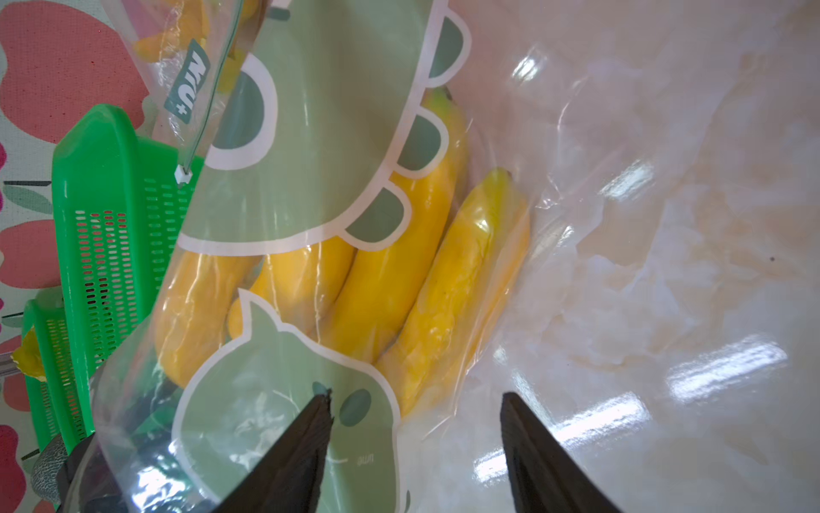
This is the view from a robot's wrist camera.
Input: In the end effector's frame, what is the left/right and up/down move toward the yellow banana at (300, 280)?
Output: left by 4.6 centimeters and up by 2.5 centimeters
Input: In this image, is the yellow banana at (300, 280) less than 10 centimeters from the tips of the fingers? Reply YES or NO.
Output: YES
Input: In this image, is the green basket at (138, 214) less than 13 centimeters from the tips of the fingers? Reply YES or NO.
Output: NO
